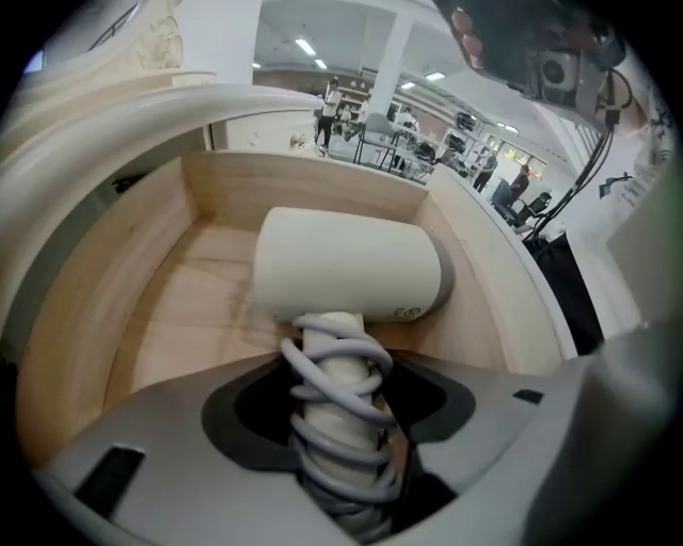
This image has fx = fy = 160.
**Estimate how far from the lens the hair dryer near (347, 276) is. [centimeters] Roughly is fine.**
9 centimeters

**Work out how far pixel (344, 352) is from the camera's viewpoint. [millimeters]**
70 millimeters

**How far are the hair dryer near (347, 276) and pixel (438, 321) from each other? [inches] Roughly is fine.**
3 inches

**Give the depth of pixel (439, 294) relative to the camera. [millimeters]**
89 millimeters

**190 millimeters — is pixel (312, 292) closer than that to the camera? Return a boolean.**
true

